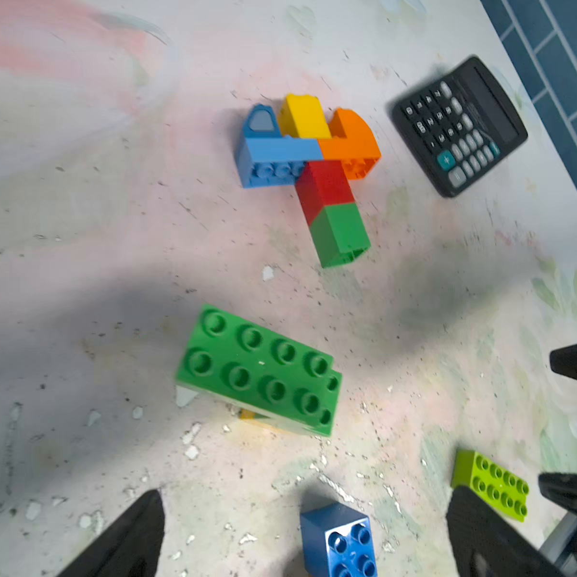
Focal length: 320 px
Operator: If the gripper drifted off the calculator seen at [460, 125] and ended up over the joined bricks seen at [325, 184], which way did it drift, left or right?
a) left
b) right
Robot: a) left
Operator: Pushing it away from the image centre, which direction does the calculator seen at [460, 125] go: left or right?
a) right
b) left
Robot: a) right
